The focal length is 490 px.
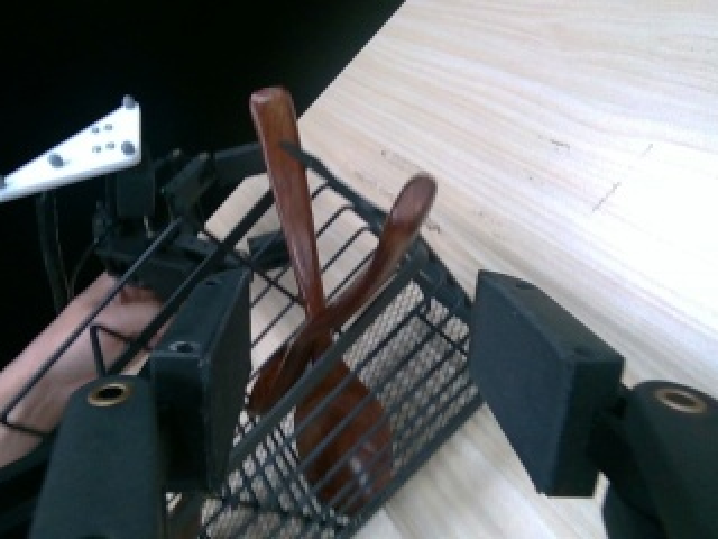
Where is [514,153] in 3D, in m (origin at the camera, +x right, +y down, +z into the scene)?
(0.094, -0.070, 0.305)

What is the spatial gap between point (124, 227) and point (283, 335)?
0.123 meters

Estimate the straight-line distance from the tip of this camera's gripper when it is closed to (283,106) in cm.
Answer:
9.6

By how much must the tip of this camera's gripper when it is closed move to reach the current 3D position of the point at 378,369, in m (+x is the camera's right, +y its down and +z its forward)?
(0.012, 0.051, 0.170)

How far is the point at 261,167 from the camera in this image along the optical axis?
352 millimetres

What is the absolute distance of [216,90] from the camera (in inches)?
36.97

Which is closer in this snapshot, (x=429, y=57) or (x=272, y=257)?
(x=272, y=257)

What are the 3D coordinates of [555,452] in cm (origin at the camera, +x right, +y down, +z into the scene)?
(3.1, 2.9, 8.0)

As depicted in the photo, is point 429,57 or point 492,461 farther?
point 429,57

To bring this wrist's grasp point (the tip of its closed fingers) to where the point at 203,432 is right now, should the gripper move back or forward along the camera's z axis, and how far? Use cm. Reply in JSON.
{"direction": "back", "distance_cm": 4.0}

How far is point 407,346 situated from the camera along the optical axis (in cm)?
28.0

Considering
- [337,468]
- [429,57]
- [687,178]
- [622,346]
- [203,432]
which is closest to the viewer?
[203,432]

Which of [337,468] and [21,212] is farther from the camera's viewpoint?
[21,212]

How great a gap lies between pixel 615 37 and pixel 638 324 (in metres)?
0.187

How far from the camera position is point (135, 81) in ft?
2.773

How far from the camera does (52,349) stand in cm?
29.0

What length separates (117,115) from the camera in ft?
0.869

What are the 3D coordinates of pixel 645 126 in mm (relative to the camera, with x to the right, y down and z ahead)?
(150, -75, 272)

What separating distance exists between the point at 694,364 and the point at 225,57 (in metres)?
0.926

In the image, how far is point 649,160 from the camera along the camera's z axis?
0.262 metres

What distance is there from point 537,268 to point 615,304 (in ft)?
0.134

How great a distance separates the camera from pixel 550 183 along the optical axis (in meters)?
0.284

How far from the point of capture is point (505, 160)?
30.6cm

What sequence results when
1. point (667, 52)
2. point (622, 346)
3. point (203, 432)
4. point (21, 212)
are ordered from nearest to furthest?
point (203, 432)
point (622, 346)
point (667, 52)
point (21, 212)

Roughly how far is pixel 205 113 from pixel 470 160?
0.769 meters

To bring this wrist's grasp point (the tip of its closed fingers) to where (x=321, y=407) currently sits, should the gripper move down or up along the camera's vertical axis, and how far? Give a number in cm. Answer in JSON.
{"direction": "down", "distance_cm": 5.2}

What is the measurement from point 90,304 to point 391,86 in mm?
279
